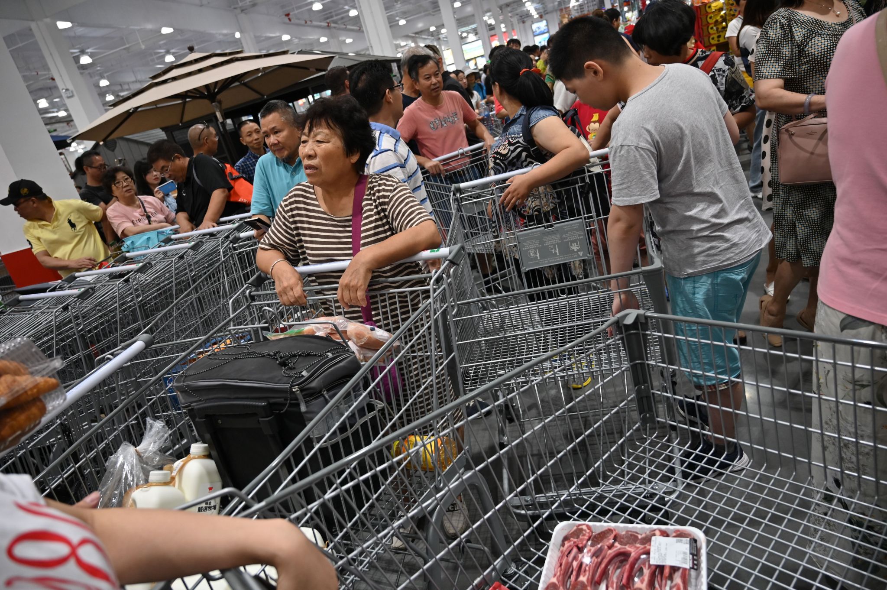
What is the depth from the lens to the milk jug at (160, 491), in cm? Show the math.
Edges: (128, 500), (185, 500)
True size across the line of sight ≈ 18.5 cm
Apparent size = 185 − 128 = 57 px
Focal length ≈ 600 px
Depth = focal length × true size / apparent size = 600 × 18.5 / 57 = 194.7 cm
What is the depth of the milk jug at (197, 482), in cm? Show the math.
Edges: (190, 446), (217, 513)
True size across the line of sight ≈ 25.2 cm
Apparent size = √((217 − 190)² + (513 − 446)²) = 72 px
Depth = focal length × true size / apparent size = 600 × 25.2 / 72 = 210.0 cm
